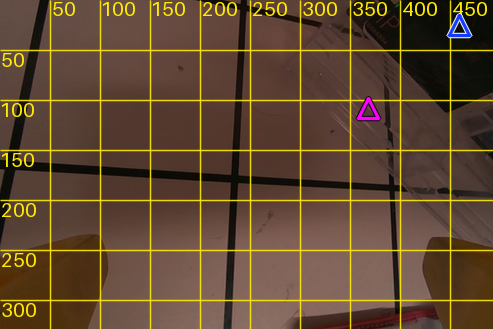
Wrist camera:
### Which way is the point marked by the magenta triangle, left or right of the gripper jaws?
right

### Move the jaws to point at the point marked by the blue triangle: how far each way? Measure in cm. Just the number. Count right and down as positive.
+9.5, -5.0

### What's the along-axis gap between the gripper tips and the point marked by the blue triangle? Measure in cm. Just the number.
9.5

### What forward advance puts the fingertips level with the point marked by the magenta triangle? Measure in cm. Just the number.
12.2

